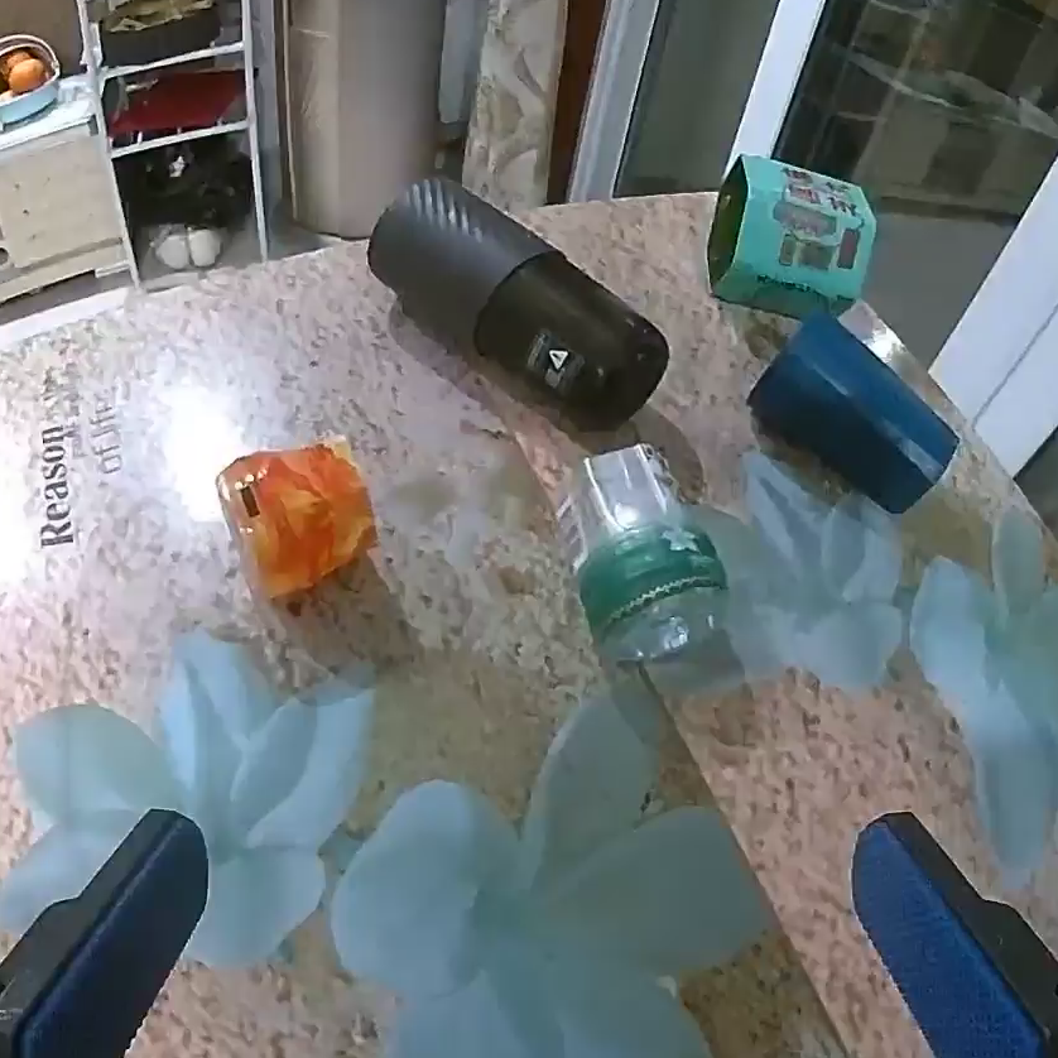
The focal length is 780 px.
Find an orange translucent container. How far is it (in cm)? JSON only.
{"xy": [298, 517], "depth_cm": 30.9}
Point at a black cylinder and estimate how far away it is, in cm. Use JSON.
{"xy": [519, 321], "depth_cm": 39.1}
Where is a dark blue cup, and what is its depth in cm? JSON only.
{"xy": [855, 414], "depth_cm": 40.2}
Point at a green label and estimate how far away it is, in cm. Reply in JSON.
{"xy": [647, 567], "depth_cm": 31.8}
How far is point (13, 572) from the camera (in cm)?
33.9
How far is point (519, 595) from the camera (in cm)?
37.5
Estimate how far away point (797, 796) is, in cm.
34.3
